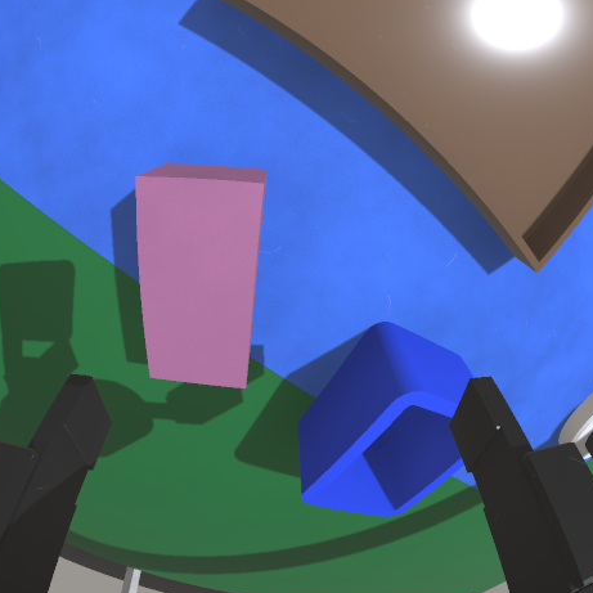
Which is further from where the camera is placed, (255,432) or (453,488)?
(453,488)

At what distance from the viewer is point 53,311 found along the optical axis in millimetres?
166

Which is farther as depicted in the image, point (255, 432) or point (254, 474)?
point (254, 474)

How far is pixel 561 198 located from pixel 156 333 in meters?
0.206

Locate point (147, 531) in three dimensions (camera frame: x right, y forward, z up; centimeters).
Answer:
(-15.4, 29.1, -24.7)

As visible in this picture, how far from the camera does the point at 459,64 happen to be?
4.62 inches

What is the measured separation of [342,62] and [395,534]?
0.398m

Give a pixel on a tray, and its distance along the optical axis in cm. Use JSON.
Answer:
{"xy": [474, 62], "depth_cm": 11.6}

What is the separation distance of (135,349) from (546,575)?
0.648ft

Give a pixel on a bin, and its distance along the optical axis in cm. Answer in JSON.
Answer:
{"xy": [367, 408], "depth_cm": 14.8}

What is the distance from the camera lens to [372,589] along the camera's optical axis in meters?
0.420

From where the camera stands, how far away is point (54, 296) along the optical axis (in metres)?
0.162

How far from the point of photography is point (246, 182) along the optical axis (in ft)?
0.356

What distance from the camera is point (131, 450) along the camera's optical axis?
22.2 cm

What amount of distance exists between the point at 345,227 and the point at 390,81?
66 millimetres

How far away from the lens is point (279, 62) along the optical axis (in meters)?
0.119

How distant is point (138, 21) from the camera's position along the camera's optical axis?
4.14 inches

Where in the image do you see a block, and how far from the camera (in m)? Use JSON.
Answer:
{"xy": [198, 269], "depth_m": 0.122}

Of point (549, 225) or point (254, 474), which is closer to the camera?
point (549, 225)

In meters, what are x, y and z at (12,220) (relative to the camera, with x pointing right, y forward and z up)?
(-0.147, 0.140, 0.041)
